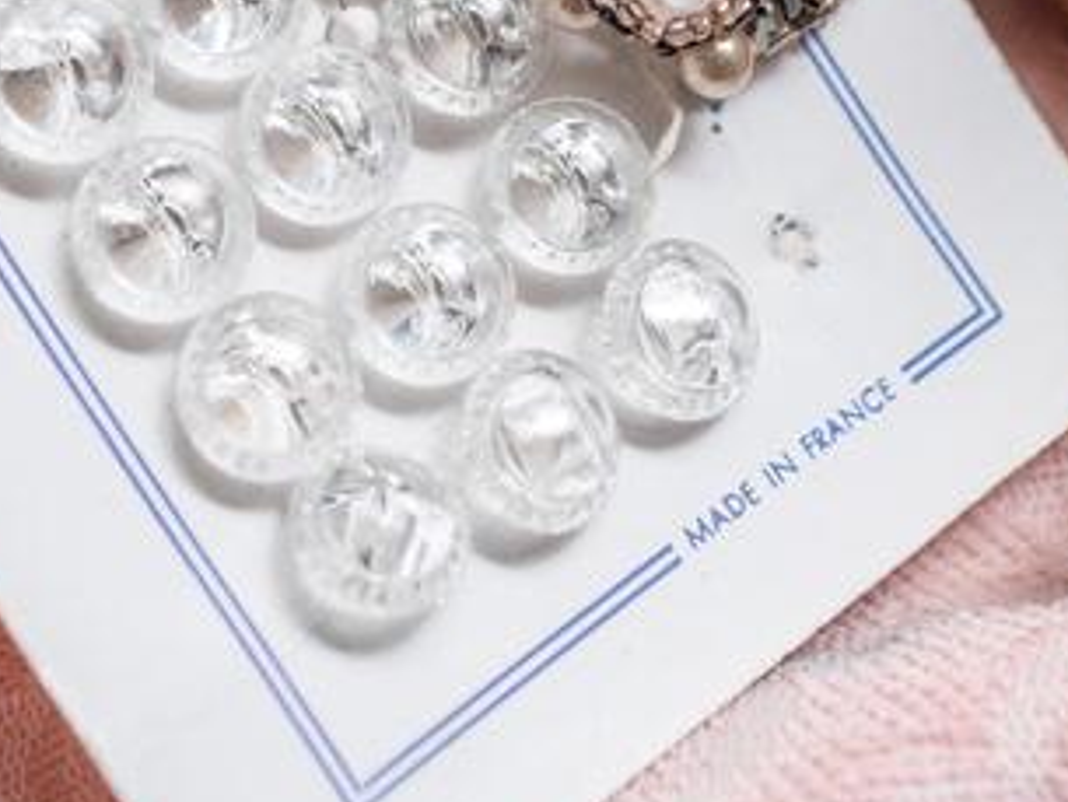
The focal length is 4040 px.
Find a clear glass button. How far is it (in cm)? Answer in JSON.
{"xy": [159, 232], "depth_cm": 26.8}
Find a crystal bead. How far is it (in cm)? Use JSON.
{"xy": [264, 390], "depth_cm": 26.7}
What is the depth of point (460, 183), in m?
0.280
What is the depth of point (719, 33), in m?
0.279
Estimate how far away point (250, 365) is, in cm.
26.7
